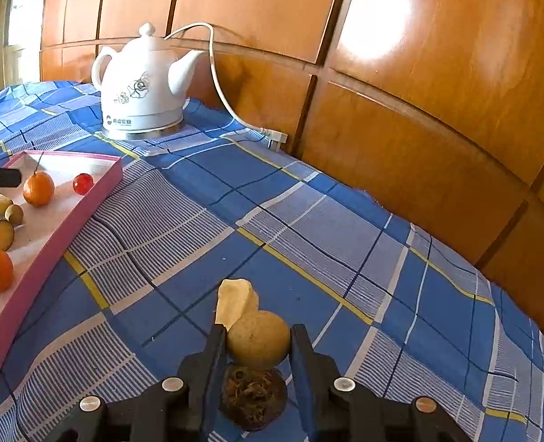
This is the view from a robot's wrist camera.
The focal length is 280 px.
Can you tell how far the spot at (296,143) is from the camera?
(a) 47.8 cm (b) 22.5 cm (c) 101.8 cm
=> (a)
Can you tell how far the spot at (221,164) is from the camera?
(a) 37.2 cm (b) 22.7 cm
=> (a)
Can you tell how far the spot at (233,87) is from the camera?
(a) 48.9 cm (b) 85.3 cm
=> (a)
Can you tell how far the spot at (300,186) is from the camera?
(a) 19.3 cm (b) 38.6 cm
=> (b)
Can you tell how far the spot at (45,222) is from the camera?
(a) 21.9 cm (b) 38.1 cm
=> (a)
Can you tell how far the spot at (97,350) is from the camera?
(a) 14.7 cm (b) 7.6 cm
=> (a)
